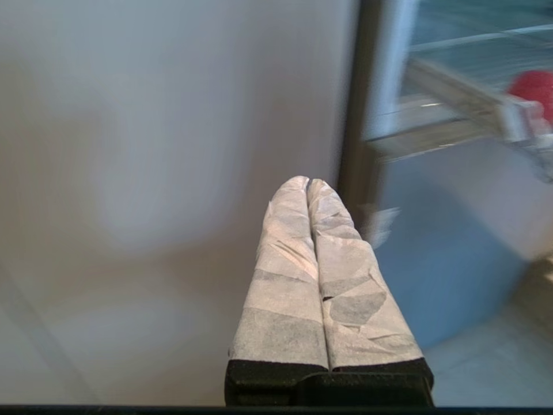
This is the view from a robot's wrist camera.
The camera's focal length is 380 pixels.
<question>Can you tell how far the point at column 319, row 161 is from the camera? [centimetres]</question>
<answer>61 cm</answer>
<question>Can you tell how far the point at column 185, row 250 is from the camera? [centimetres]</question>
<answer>59 cm</answer>
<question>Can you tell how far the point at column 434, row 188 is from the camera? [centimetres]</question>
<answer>65 cm</answer>
